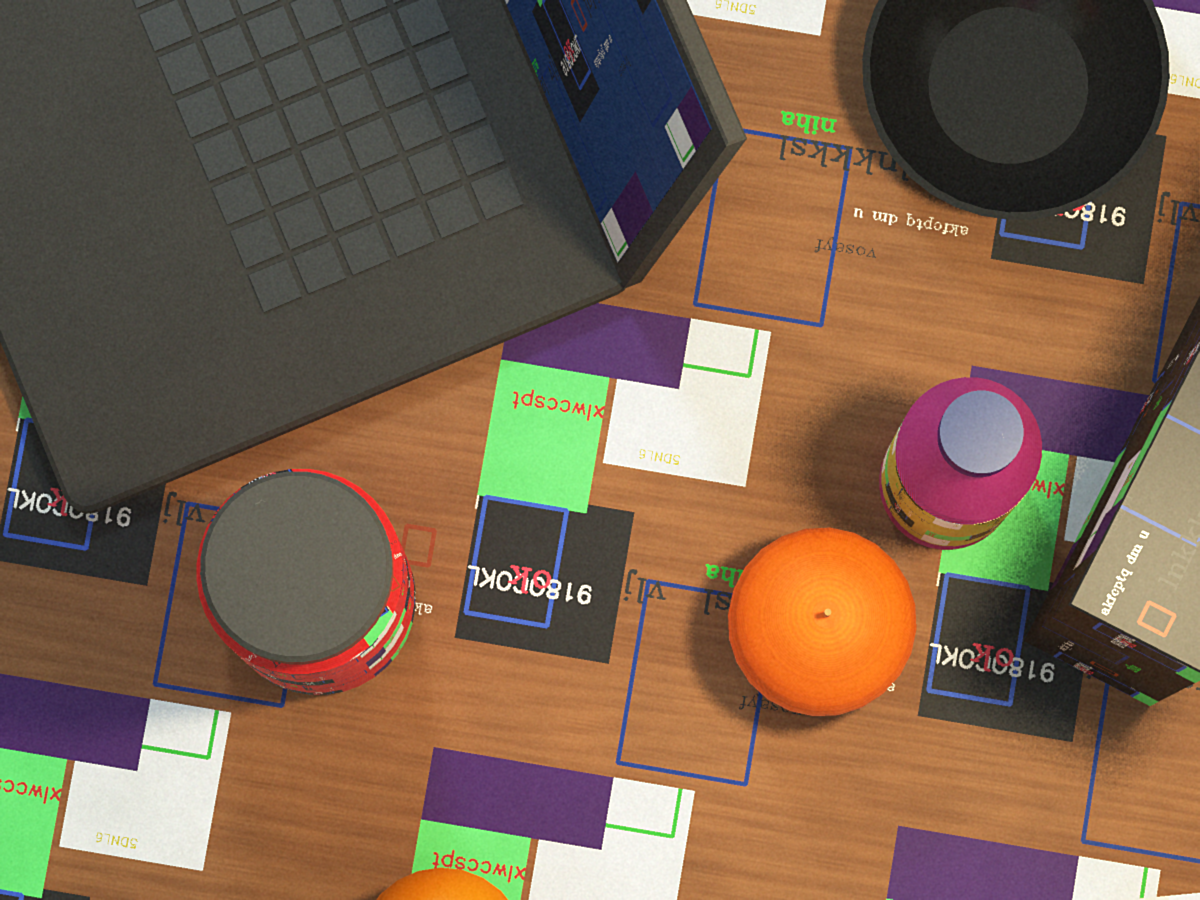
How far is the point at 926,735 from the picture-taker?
1.67 m

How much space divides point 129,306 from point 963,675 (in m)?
0.36

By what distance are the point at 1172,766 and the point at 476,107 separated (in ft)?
1.24

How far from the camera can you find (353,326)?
1683mm

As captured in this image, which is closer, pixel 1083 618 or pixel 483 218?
pixel 1083 618

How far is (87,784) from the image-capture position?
5.486 ft

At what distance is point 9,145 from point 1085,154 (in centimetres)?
42.7

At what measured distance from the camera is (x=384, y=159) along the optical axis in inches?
66.54

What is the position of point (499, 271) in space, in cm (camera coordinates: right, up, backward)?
(-4.0, 7.1, -168.5)

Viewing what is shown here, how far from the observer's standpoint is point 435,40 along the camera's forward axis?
1697 mm

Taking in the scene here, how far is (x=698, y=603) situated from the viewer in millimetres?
1681

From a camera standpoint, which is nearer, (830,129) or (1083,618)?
(1083,618)

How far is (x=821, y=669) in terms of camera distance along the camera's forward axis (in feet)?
5.30

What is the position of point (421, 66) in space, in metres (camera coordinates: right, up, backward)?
(-0.071, 0.152, -1.695)

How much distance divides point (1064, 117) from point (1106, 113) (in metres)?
0.02

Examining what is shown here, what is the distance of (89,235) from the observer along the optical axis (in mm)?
1687
